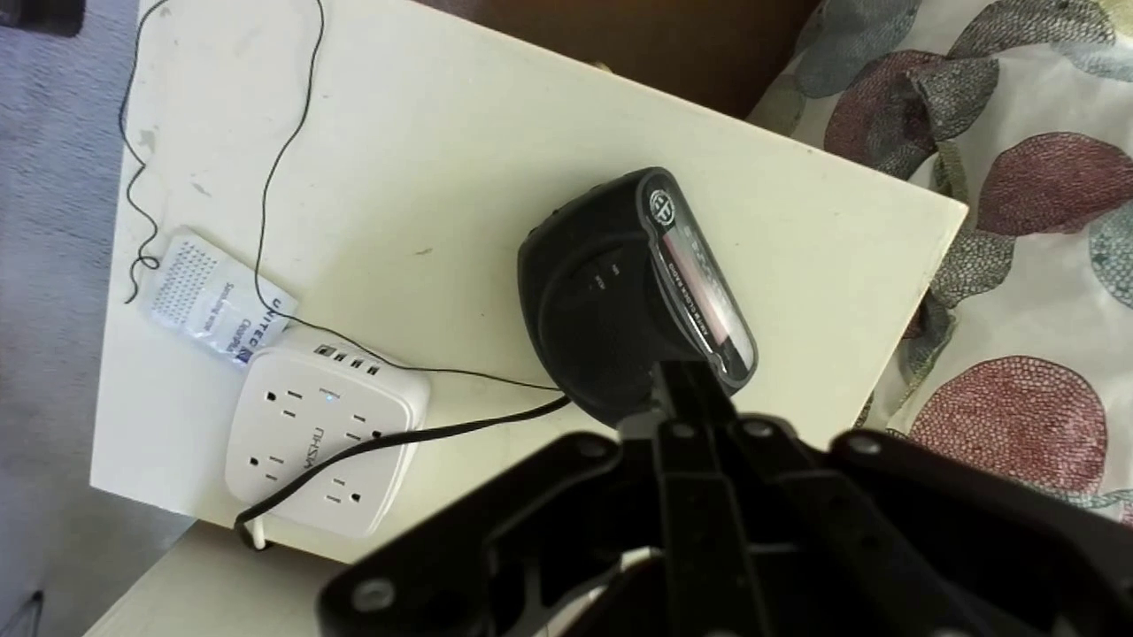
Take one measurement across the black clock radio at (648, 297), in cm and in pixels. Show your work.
Actual size ≈ 10.9 cm
Edge pixels: (536, 352), (717, 264)
Apparent size = √((717 - 536)² + (352 - 264)²) = 201 px
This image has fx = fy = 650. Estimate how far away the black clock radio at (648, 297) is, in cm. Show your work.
Depth = focal length × actual size / apparent size = 650 × 10.9 / 201 = 35.2 cm
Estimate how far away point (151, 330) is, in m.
0.397
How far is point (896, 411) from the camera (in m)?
0.506
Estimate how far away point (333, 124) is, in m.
0.354
